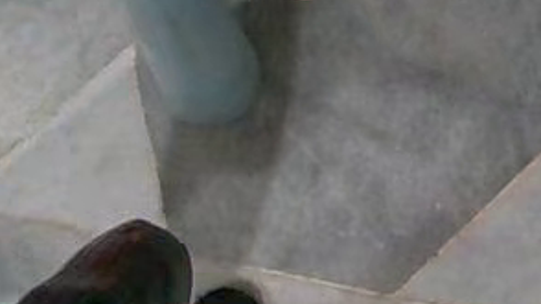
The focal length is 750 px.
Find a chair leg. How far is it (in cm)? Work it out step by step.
Location: (197, 52)
Edge pixels: (142, 52), (232, 15)
Size in pixels = sqrt((232 - 142)^2 + (52 - 15)^2) = 97 px
Physical size ≈ 6.7 cm
Depth = focal length * physical size / size in pixels = 750 * 6.7 / 97 = 51.8 cm
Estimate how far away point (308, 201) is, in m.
0.644
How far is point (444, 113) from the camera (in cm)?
66.2
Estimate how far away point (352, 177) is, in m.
0.649
